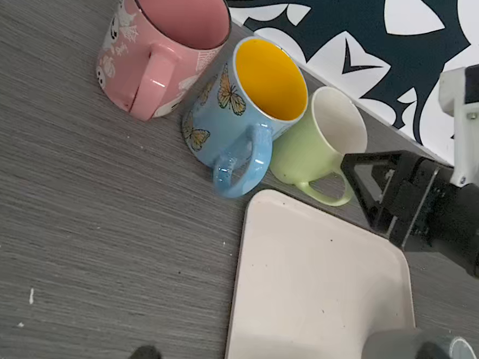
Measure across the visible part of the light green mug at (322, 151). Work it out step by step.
Physical span: about 11.4 cm
Endpoints: (302, 191), (350, 100)
Span in pixels = sqrt((350 - 302)^2 + (191 - 100)^2) = 103 px
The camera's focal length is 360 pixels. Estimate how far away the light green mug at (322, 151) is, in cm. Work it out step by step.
Depth = focal length * physical span / span in pixels = 360 * 11.4 / 103 = 39.8 cm
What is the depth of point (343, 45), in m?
0.580
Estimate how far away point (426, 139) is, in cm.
74.7
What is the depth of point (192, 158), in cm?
38.7
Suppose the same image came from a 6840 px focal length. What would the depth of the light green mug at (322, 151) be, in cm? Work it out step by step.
Depth = focal length * physical span / span in pixels = 6840 * 11.4 / 103 = 757.0 cm
